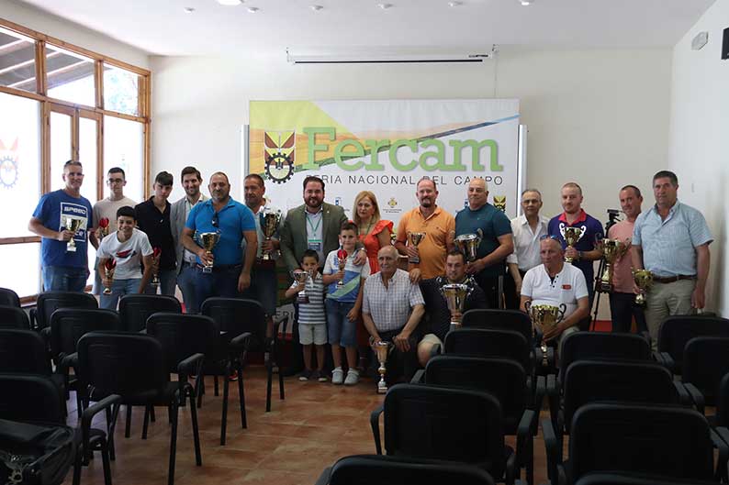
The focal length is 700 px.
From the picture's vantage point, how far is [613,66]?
884 cm

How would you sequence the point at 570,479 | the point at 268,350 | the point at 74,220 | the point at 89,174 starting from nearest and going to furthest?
the point at 570,479 < the point at 268,350 < the point at 74,220 < the point at 89,174

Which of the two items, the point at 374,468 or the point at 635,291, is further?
the point at 635,291

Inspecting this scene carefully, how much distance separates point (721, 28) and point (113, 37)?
683 cm

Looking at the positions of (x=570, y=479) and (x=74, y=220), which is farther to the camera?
(x=74, y=220)

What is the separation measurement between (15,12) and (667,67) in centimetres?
751

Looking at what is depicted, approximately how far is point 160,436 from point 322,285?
201 centimetres

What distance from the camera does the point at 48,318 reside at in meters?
5.14

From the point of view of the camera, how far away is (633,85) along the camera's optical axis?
346 inches

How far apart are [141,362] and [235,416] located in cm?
160

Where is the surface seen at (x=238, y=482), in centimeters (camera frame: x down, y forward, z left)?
(131, 379, 69)

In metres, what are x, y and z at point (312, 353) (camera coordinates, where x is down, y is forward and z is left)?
(1.03, 6.48, 0.48)

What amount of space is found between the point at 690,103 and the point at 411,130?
322cm

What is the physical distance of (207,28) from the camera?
8.12 meters

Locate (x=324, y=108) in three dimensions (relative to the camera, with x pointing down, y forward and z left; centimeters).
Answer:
(-174, 904, 52)

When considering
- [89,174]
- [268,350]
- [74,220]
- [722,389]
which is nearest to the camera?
[722,389]

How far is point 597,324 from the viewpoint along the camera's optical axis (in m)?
8.86

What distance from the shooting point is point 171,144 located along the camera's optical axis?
32.4ft

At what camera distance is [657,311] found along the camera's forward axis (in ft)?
18.9

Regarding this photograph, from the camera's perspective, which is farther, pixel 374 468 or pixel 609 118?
pixel 609 118

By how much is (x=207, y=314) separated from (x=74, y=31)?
4857 mm

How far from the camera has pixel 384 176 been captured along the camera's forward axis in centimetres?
897

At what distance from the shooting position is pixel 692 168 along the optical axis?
23.7ft
